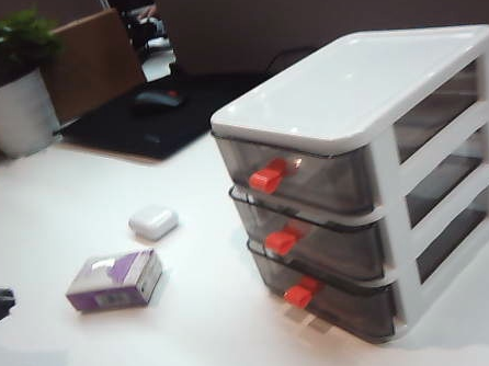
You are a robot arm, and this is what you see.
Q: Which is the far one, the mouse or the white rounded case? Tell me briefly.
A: My answer is the mouse.
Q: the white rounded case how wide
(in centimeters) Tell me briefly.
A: Best guess: 4.8cm.
